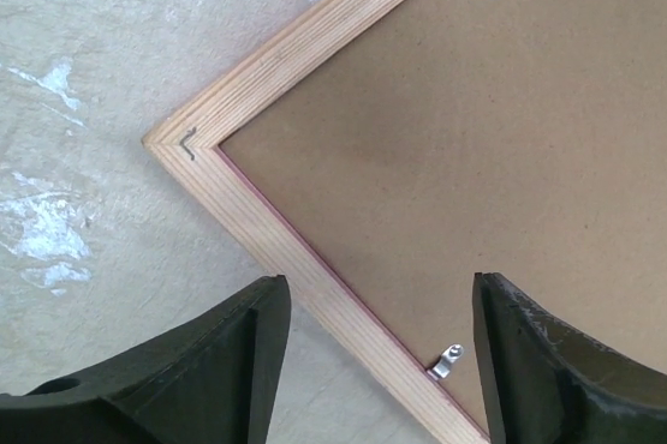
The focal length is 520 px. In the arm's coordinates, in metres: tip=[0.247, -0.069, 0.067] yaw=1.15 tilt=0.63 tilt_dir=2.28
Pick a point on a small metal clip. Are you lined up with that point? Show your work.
Small metal clip: at (444, 361)
Where the gripper would land, going straight down: (344, 224)
Gap right in the picture ≈ 0.043 m
Gap up in the picture ≈ -0.069 m
Picture right, in the arm's axes = (cos(yaw), sin(yaw)) = (cos(1.15), sin(1.15)) = (0.408, 0.913)
Picture up, in the arm's axes = (-sin(yaw), cos(yaw)) = (-0.913, 0.408)
Move = gap right × picture right + gap up × picture up = 0.043 × (0.408, 0.913) + (-0.069) × (-0.913, 0.408) = (0.081, 0.011) m
New position = tip + move = (0.247, -0.069) + (0.081, 0.011) = (0.328, -0.058) m
Length of the move = √(0.081² + 0.011²) = 0.082 m
Lined up (within 0.02 m)? 0.082 ≥ 0.02, so no
